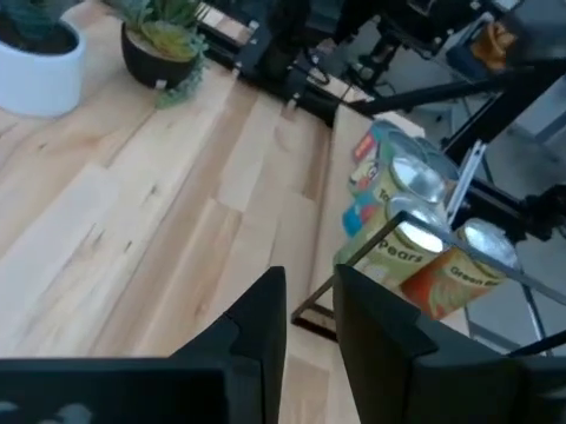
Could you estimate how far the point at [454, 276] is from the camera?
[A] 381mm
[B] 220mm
[A]
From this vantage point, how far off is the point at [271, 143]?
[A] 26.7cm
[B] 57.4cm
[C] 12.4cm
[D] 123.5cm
[B]
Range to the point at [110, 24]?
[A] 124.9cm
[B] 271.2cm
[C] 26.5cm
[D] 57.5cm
[D]
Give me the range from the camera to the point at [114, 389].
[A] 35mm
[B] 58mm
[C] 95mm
[A]
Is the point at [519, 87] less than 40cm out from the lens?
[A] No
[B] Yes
[A]
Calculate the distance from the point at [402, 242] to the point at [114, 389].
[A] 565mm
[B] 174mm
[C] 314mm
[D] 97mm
[C]
